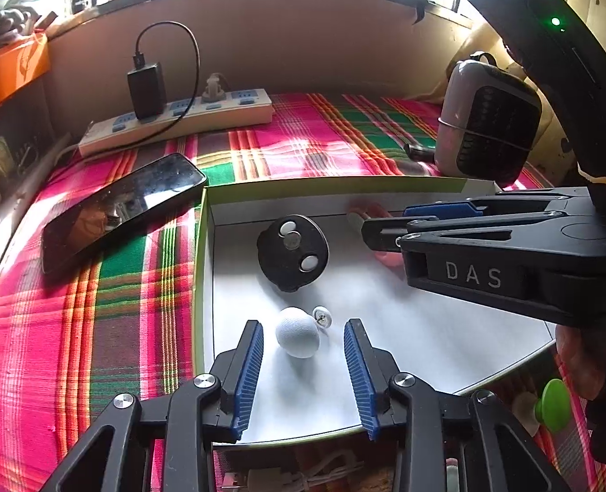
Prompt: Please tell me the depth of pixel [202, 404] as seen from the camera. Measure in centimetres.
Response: 6.6

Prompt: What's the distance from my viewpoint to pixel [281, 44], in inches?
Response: 14.8

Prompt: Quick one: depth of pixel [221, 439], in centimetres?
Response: 6.3

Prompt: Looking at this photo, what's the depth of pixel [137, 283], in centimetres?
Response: 15.7

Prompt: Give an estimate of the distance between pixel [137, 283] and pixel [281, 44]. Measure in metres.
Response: 0.430

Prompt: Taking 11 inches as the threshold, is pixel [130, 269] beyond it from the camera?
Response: Nope.

